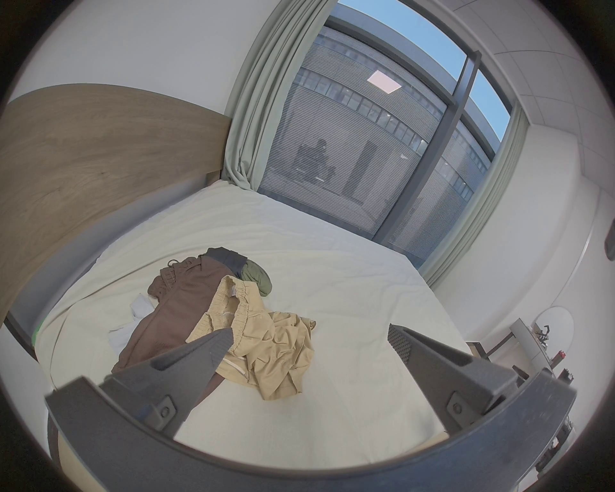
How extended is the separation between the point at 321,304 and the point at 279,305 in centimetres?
16.5

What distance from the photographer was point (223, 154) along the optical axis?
1.015 m

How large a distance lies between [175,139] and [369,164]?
4.603ft

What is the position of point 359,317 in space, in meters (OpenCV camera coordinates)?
(0.210, 0.284, 0.617)

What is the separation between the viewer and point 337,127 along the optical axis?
3.757 ft

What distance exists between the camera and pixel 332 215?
5.184 ft

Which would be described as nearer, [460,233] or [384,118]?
[384,118]

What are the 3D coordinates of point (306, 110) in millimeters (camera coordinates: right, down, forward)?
(-2, -1060, 1062)

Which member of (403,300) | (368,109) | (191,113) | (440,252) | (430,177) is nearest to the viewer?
(191,113)

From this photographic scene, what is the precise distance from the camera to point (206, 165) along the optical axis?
0.872 meters

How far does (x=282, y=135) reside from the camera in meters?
1.160

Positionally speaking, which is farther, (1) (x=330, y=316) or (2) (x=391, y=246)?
(2) (x=391, y=246)

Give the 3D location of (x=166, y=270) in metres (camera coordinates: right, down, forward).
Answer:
(-0.413, 0.068, 0.394)

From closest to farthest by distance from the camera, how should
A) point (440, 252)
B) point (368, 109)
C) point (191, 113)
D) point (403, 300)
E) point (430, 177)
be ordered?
point (191, 113), point (403, 300), point (368, 109), point (430, 177), point (440, 252)

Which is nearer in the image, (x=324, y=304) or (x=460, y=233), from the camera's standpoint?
(x=324, y=304)

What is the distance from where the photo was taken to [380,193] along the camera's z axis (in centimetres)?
147.2

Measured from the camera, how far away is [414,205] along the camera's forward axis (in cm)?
142.5

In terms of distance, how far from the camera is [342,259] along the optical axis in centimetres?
95.7

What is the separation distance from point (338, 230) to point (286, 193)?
1.830 feet

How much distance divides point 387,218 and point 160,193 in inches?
70.42

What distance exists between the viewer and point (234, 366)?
0.300 m

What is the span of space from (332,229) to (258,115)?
3.264ft

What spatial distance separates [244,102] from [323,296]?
1.259 metres
